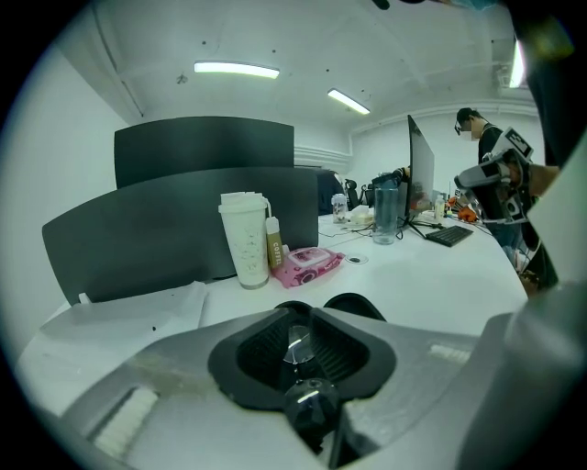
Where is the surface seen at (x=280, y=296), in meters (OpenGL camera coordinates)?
(-0.033, -0.116, -0.262)

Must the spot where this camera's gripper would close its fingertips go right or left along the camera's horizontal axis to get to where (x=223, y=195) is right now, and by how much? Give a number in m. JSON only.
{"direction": "left", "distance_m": 0.130}

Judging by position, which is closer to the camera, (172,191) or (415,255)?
(172,191)

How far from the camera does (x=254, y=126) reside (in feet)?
1.253

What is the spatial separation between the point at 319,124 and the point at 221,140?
3.507m

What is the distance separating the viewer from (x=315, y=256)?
1.095 ft

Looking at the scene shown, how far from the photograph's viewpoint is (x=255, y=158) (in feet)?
1.381

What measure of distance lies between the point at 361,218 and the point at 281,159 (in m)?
0.521

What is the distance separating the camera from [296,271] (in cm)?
28.3

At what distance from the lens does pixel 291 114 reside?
2.423 m

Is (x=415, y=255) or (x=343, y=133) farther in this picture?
(x=343, y=133)

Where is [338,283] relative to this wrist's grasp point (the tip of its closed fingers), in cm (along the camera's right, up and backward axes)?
(8.4, -4.6, -17.8)

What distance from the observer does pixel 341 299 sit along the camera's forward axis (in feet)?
0.674

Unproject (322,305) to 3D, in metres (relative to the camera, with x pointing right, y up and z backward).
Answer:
(0.046, -0.121, -0.232)

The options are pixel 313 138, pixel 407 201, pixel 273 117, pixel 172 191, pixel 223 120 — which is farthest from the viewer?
pixel 313 138

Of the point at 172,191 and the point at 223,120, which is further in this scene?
the point at 223,120

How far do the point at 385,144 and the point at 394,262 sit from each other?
11.813 feet

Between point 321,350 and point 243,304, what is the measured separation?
0.666 feet

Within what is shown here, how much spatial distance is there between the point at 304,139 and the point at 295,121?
1.511 feet

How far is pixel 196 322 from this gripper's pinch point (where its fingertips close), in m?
0.176

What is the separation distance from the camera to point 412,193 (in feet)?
1.294

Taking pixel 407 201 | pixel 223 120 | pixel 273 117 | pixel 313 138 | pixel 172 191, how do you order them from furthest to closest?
pixel 313 138, pixel 273 117, pixel 407 201, pixel 223 120, pixel 172 191

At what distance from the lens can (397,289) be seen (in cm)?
24.0

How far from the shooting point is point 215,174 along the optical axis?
252mm

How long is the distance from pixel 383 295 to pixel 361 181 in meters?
3.740

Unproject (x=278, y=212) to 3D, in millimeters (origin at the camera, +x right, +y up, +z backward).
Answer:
(-45, 62, -337)

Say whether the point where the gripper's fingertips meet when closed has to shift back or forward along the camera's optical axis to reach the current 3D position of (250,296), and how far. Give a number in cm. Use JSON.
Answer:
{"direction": "forward", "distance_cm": 15.4}
